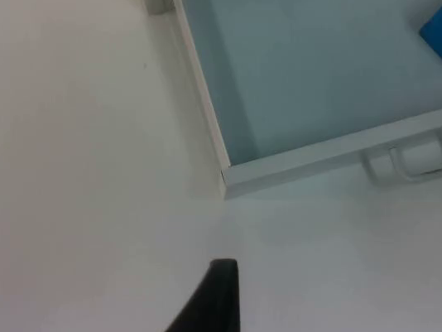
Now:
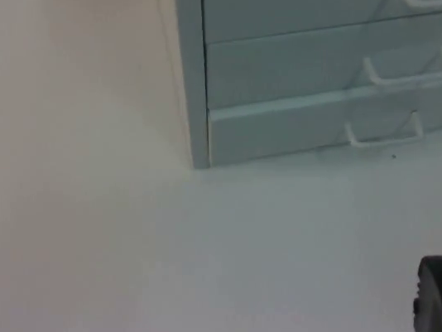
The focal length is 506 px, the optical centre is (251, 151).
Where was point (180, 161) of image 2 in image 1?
[132, 6]
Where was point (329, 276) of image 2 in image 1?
[307, 120]
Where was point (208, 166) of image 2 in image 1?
[164, 8]
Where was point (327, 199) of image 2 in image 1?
[302, 37]
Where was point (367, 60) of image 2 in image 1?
out of view
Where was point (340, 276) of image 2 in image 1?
[319, 119]
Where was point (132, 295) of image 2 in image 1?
[90, 152]
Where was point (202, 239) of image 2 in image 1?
[164, 90]
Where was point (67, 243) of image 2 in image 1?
[11, 103]
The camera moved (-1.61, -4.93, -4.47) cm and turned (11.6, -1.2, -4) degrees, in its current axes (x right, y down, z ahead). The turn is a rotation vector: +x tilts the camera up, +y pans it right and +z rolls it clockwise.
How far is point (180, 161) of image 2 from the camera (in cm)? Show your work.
Match in image 1: (132, 6)
Lens distortion: small
With the camera's turn undone = (132, 6) rotated by (-11.6, 1.2, 4) degrees = (154, 105)
Shift in y = 105 - 161 = -56 px
Pixels from centre = 105 - 151 = -46 px
Depth = (focal length * move down - pixels from centre * move ahead) / shift = (506 * (-4.93) - (-46) * (-4.47)) / (-56) = (-2494.58 - 205.62) / (-56) = -2700.2 / (-56) = 48.2 cm
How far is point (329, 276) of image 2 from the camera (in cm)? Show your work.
Match in image 1: (307, 120)
Lens distortion: small
With the camera's turn undone = (307, 120) rotated by (-11.6, 1.2, 4) degrees = (317, 227)
Shift in y = 227 - 276 = -49 px
Pixels from centre = 227 - 151 = 76 px
Depth = (focal length * move down - pixels from centre * move ahead) / shift = (506 * (-4.93) - 76 * (-4.47)) / (-49) = (-2494.58 - (-339.72)) / (-49) = -2154.86 / (-49) = 44.0 cm
